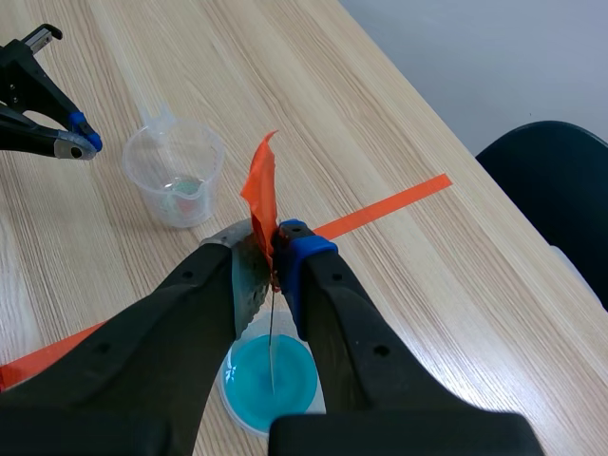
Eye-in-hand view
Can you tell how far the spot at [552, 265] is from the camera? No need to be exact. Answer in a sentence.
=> The spot at [552, 265] is at a depth of 47 centimetres.
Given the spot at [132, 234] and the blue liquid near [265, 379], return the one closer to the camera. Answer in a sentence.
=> Looking at the spot at [132, 234] and the blue liquid near [265, 379], what sits nearer the lens is the blue liquid near [265, 379].
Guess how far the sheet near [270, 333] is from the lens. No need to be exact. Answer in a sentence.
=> From the viewpoint of this photo, the sheet near [270, 333] is 37 centimetres away.
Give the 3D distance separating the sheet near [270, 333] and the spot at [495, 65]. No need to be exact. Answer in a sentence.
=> The segment joining the sheet near [270, 333] and the spot at [495, 65] has a length of 91 centimetres.
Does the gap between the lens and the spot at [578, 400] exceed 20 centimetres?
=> yep
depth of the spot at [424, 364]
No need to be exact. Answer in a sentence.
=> The spot at [424, 364] sits 39 centimetres from the camera.
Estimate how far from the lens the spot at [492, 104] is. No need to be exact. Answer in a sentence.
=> The camera sees the spot at [492, 104] at a depth of 103 centimetres.
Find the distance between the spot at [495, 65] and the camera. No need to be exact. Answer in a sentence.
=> From the lens, the spot at [495, 65] is about 93 centimetres away.
